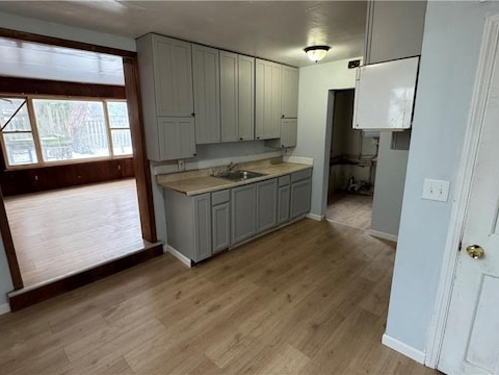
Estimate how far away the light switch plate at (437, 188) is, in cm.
157.1
